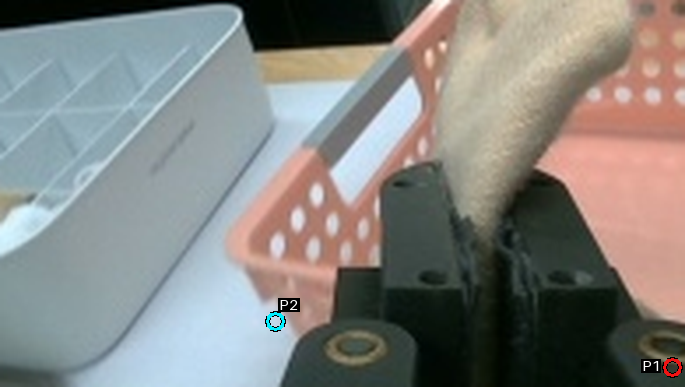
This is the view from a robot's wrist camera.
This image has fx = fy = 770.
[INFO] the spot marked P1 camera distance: 0.07 meters
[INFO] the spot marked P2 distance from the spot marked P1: 0.30 meters
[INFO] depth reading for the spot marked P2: 0.36 meters
